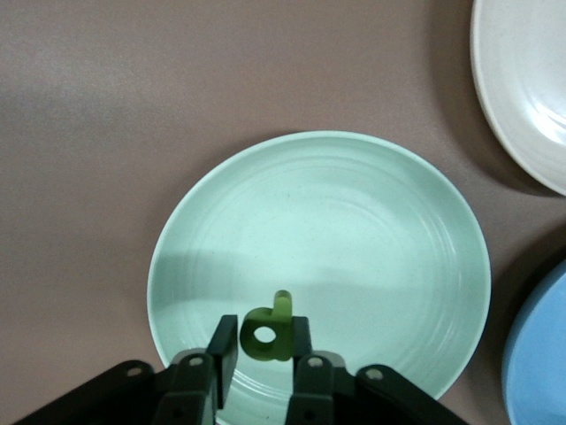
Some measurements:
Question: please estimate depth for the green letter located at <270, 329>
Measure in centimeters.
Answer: Roughly 16 centimeters from the viewpoint.

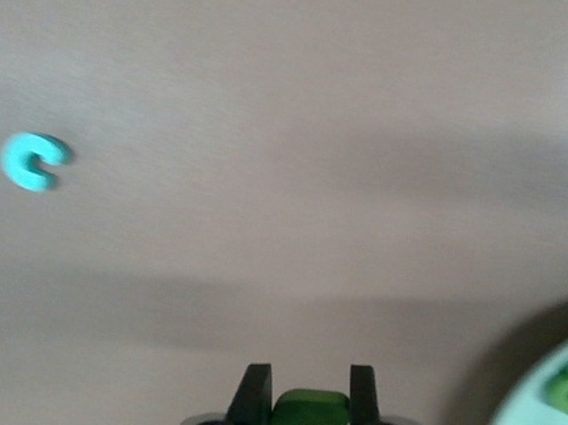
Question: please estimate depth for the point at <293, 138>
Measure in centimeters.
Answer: Roughly 23 centimeters from the viewpoint.

